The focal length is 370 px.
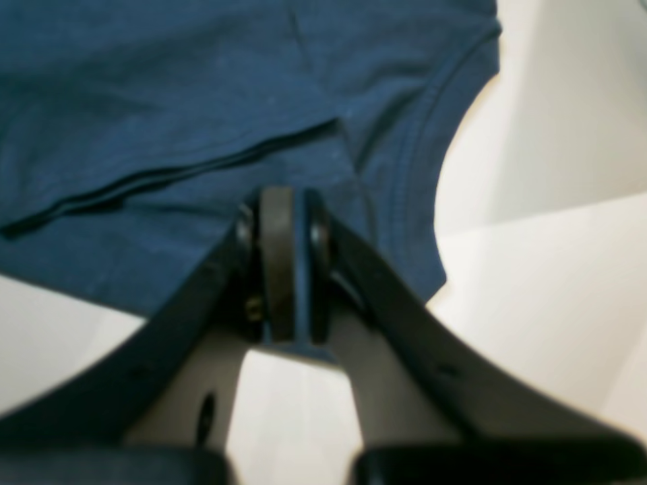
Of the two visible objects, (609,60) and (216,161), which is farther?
(609,60)

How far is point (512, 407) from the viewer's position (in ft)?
0.170

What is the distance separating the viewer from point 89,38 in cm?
18.4

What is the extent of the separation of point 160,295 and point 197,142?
0.081 metres

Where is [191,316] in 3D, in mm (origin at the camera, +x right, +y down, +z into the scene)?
(-25, 14, 68)

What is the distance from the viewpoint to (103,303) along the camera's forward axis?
0.174 metres

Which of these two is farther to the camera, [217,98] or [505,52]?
[505,52]

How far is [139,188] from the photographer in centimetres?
18.1

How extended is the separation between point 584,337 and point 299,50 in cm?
23.7

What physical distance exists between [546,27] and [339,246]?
9.87 inches

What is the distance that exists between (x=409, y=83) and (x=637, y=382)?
0.743 feet

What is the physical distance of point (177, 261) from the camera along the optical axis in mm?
182

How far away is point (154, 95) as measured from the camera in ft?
0.618

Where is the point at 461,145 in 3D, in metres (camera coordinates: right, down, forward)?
(0.081, -0.058, 0.225)

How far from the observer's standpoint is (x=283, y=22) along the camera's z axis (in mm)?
208

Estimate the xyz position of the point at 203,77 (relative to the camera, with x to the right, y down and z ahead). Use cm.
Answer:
(-6.5, -9.0, 19.5)

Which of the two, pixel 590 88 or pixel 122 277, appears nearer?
pixel 122 277

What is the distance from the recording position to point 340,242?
92 mm

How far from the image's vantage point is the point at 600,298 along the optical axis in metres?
0.235

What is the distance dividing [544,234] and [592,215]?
0.121 ft

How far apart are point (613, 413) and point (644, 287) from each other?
0.259ft
